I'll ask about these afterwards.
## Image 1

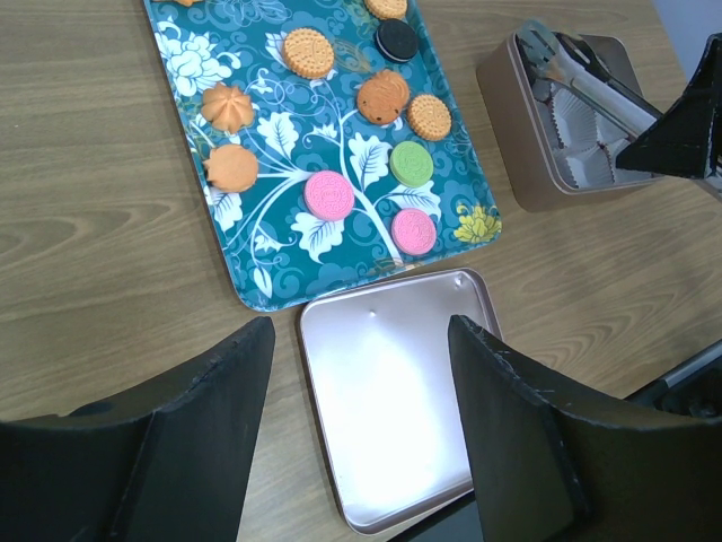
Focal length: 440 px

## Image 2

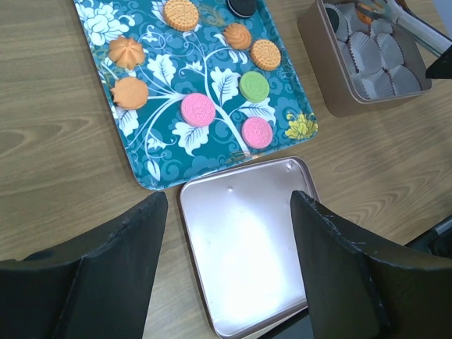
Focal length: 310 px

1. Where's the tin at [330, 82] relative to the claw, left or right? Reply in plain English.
To bring the tool in line with the tin at [330, 82], nudge it right.
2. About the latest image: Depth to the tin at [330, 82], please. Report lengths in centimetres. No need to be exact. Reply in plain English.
The range from the camera to the tin at [330, 82] is 46cm.
